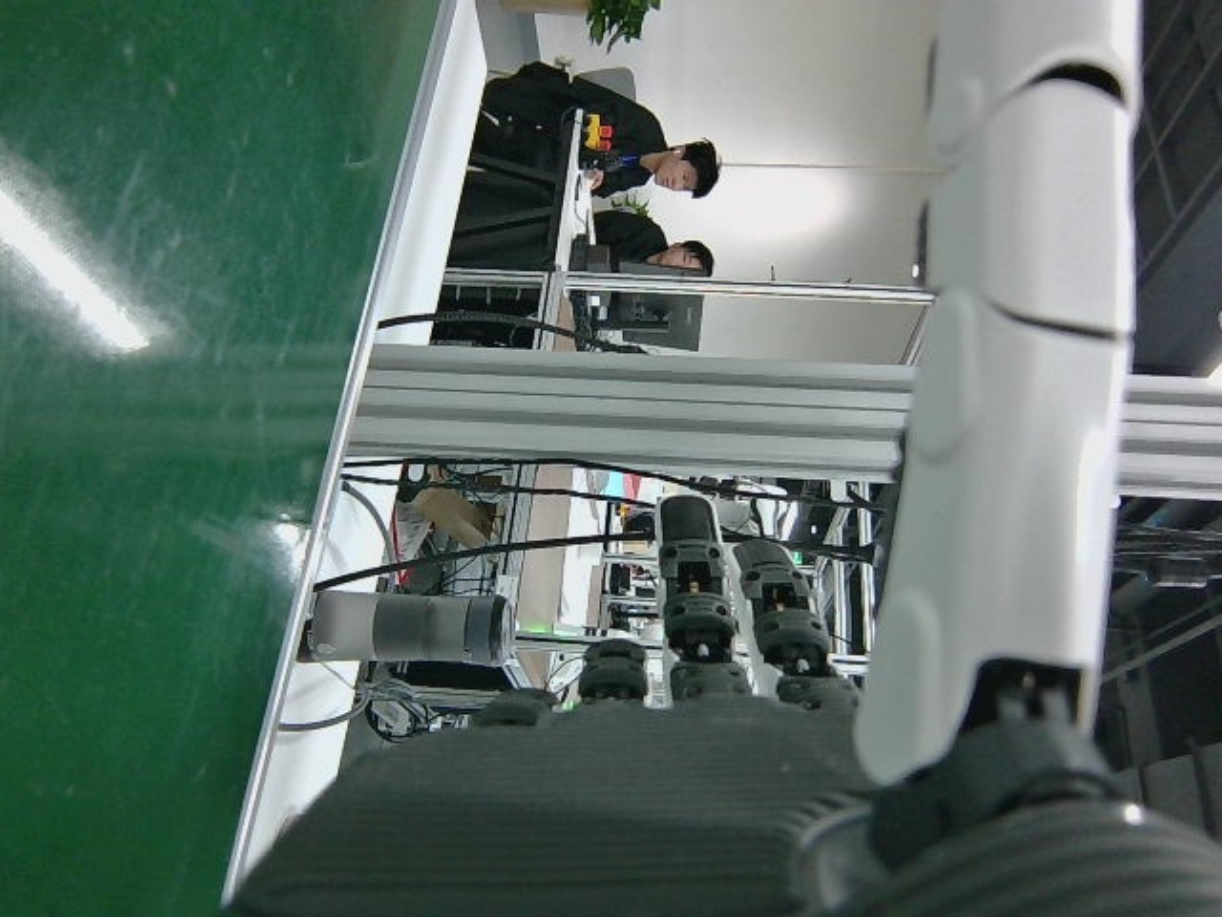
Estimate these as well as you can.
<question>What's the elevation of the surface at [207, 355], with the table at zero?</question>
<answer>Roughly 0 mm</answer>
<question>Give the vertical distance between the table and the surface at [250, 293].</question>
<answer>Roughly 0 mm</answer>
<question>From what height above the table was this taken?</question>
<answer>Roughly 114 mm</answer>
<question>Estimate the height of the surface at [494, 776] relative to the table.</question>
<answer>Roughly 101 mm</answer>
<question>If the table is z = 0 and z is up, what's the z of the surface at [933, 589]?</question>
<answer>Roughly 137 mm</answer>
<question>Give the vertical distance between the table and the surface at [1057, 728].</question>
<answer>Roughly 146 mm</answer>
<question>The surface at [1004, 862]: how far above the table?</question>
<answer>Roughly 142 mm</answer>
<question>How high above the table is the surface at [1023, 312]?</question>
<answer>Roughly 142 mm</answer>
